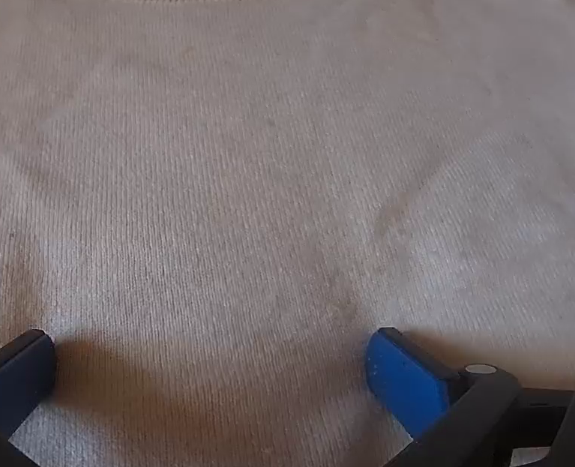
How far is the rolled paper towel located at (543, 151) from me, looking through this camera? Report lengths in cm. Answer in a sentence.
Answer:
I can't tell, because I don't see any rolled paper towel.
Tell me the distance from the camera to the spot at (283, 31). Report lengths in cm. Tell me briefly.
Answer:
The depth is 20.8 cm.
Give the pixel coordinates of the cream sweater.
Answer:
(219, 133)
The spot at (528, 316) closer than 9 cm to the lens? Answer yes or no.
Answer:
No.
